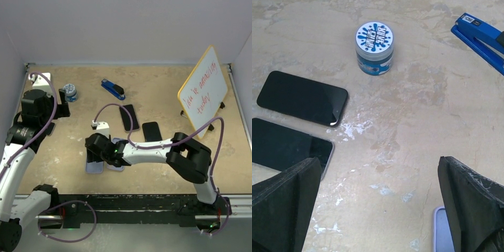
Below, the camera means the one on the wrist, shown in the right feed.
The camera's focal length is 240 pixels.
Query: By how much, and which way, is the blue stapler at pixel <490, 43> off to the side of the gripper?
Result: It comes to 18.3 centimeters right.
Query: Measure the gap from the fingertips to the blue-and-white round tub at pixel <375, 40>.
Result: Close to 27.1 centimeters.
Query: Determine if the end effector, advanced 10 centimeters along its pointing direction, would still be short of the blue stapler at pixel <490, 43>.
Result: Yes.
